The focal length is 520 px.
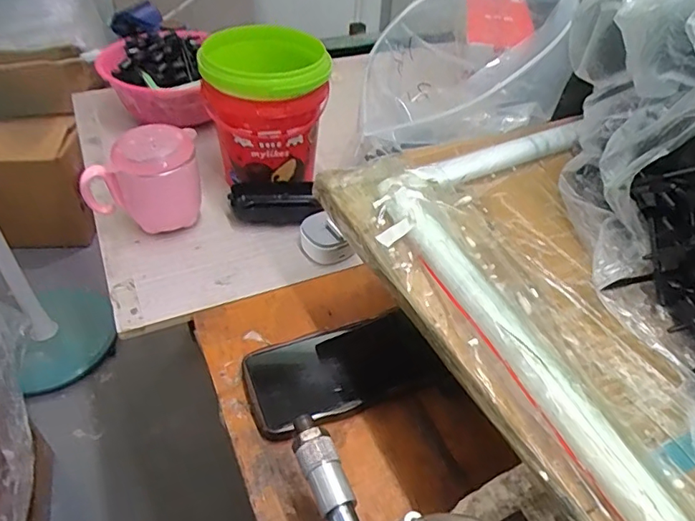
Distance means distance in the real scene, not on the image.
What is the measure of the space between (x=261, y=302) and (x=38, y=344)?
42.40 inches

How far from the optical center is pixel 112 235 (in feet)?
1.838

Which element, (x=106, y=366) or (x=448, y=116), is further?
(x=106, y=366)

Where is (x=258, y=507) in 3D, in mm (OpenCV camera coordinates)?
(-61, 167, 355)

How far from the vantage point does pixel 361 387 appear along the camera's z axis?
415mm

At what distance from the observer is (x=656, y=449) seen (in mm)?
249

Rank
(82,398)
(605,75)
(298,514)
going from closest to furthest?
(298,514) → (605,75) → (82,398)

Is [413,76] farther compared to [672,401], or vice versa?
[413,76]

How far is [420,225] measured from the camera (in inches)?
13.70

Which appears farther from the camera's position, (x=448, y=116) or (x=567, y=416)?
(x=448, y=116)

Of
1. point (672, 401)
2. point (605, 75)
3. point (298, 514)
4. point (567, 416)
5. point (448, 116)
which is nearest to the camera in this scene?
point (567, 416)

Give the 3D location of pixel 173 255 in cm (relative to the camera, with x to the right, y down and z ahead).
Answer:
(-17.8, -0.5, 53.4)

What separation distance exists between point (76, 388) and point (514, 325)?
1.208 metres

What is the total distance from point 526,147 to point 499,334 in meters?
0.208

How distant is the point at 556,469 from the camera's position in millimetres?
240

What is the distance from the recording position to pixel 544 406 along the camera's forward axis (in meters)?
0.251

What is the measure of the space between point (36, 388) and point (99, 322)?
20.9cm

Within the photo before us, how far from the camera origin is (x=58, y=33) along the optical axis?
1.523m

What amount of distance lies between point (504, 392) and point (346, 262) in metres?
0.292

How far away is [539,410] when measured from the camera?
0.825ft

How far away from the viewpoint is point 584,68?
1.397ft

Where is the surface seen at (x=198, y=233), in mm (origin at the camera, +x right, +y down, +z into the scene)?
(-159, -29, 558)

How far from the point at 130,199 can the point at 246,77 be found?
169 millimetres
